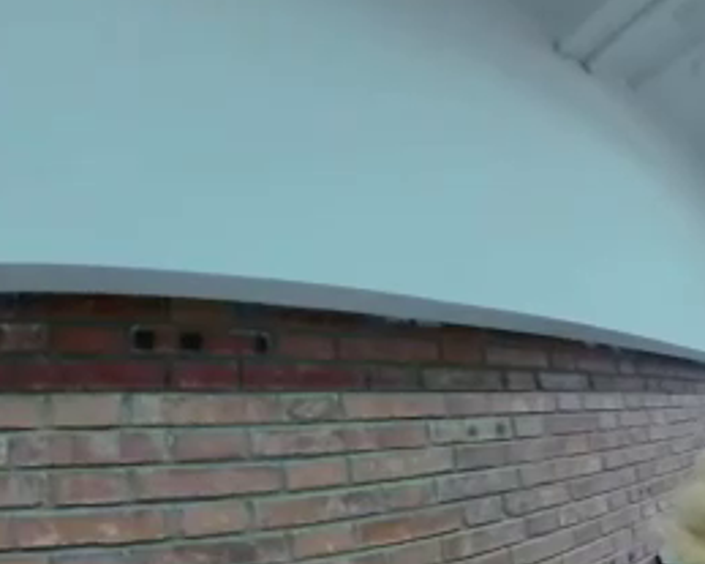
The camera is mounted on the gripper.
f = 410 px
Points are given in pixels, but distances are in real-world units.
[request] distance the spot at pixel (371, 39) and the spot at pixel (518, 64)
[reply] 664 mm.
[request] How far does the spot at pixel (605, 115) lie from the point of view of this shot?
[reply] 1653 mm.
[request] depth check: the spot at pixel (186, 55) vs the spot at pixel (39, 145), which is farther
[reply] The spot at pixel (186, 55).
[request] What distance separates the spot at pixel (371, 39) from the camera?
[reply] 1024 mm.
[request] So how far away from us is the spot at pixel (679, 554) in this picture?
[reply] 154 mm.
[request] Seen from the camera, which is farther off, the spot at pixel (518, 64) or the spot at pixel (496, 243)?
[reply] The spot at pixel (518, 64).
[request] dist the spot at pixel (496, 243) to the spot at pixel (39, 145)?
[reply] 847 mm.
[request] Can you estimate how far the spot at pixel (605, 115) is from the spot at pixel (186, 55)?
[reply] 1670 mm.
